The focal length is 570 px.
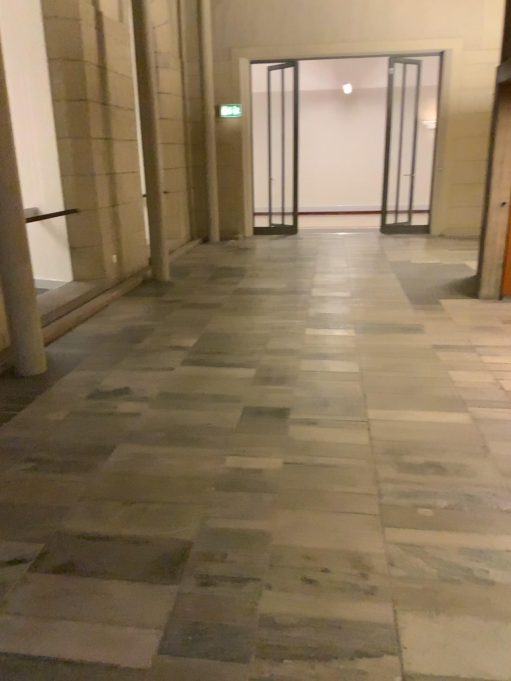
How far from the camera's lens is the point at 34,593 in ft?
6.56

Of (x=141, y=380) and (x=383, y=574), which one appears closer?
(x=383, y=574)

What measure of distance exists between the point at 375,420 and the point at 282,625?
5.41 ft

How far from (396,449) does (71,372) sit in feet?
7.78

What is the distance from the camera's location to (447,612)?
1.91 meters

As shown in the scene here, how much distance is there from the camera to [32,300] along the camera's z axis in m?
4.11

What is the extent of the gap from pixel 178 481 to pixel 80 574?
0.70m

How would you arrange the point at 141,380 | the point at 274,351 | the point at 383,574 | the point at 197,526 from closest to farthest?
1. the point at 383,574
2. the point at 197,526
3. the point at 141,380
4. the point at 274,351

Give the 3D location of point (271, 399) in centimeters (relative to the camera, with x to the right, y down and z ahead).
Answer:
(11, 42, 362)

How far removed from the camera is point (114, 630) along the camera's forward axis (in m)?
1.85

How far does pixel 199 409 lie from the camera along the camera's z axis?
347 centimetres

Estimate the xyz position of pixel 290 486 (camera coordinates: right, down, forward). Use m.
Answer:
(0.17, 0.72, 2.66)

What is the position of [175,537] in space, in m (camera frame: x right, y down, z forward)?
(-0.32, 0.83, 2.31)

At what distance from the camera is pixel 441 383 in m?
3.85

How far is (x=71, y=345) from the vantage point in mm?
4668

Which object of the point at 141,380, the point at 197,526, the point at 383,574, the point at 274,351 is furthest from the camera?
the point at 274,351

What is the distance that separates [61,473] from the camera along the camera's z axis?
2770 millimetres

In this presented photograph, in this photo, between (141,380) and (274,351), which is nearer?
(141,380)

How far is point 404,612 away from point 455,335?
3.30 meters

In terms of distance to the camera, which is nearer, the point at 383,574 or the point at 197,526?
the point at 383,574

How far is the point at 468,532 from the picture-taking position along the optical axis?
232 centimetres

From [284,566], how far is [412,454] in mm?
1097

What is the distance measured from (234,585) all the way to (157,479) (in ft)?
2.71
